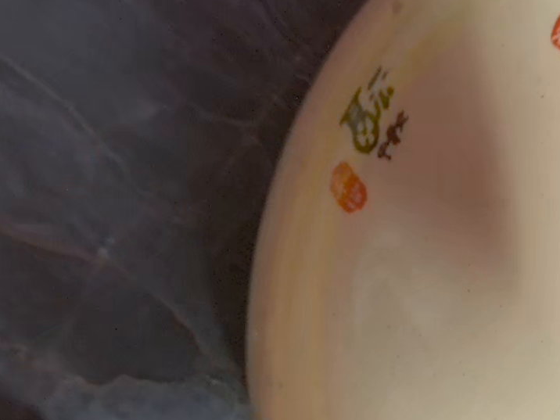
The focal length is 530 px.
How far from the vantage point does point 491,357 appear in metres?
0.12

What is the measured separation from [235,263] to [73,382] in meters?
0.03

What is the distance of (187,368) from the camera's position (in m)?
0.10

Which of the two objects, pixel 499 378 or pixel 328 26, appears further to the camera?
pixel 499 378

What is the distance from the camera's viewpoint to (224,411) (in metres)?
0.10

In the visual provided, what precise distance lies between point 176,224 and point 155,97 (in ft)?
0.06

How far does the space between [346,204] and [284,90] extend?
0.02 meters

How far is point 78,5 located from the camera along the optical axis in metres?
0.09

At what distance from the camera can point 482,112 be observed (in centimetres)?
11.0

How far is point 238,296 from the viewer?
3.99 inches

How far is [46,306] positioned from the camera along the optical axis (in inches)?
3.53

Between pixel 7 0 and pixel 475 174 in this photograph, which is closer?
pixel 7 0

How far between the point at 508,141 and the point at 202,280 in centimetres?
7.2

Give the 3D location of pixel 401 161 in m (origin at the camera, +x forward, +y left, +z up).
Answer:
(0.105, -0.025, 0.009)

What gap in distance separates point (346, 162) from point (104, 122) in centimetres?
3.8

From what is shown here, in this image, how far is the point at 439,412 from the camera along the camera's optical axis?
116mm

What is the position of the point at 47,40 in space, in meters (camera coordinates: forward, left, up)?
(0.086, 0.030, 0.021)

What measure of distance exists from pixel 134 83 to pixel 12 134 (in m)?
0.02

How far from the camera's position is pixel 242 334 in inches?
4.04

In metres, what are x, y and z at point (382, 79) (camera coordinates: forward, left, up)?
(0.098, -0.019, 0.022)

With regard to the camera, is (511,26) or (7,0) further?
(511,26)
